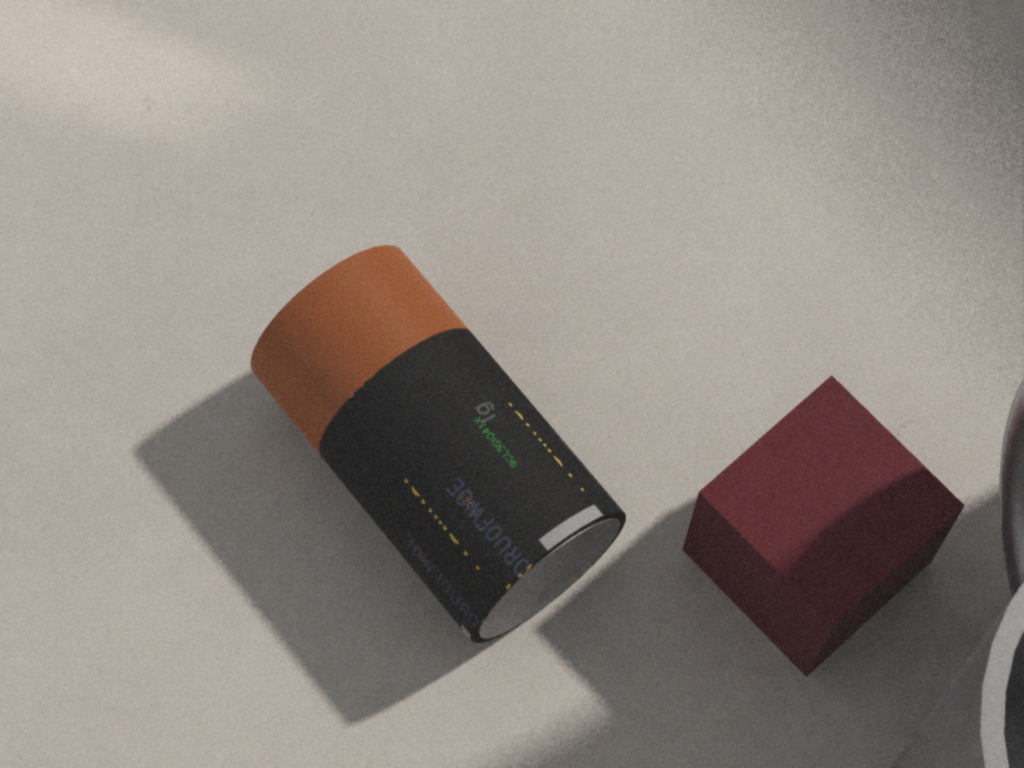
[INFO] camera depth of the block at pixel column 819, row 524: 406 millimeters
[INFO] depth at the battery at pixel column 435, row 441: 408 millimeters
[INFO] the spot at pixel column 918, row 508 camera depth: 408 millimeters
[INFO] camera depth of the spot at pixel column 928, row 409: 447 millimeters
